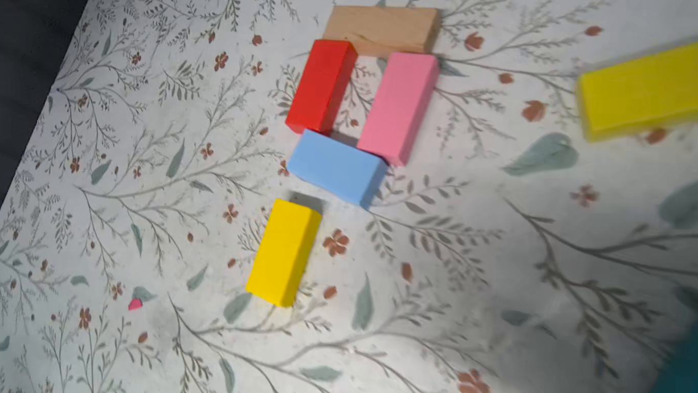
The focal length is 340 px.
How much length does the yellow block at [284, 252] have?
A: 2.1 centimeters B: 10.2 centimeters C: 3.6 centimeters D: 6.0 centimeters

D: 6.0 centimeters

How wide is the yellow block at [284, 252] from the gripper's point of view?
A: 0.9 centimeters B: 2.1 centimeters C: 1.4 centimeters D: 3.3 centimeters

D: 3.3 centimeters

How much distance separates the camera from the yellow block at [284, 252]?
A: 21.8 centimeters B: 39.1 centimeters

A: 21.8 centimeters

